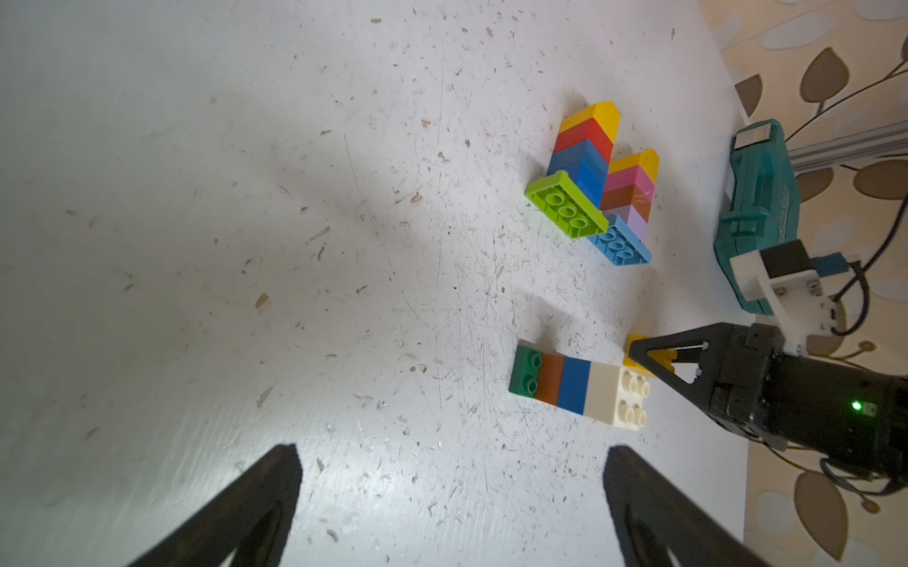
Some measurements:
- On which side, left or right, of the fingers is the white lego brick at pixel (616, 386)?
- right
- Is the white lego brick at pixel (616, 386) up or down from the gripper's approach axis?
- down
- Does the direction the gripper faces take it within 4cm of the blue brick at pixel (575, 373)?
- no
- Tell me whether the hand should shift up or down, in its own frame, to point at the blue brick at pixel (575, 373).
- down
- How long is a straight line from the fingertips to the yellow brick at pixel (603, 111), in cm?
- 25.8cm
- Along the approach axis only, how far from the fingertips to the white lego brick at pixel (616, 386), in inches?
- 2.9in
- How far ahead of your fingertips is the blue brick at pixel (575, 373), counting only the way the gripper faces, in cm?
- 9.3cm
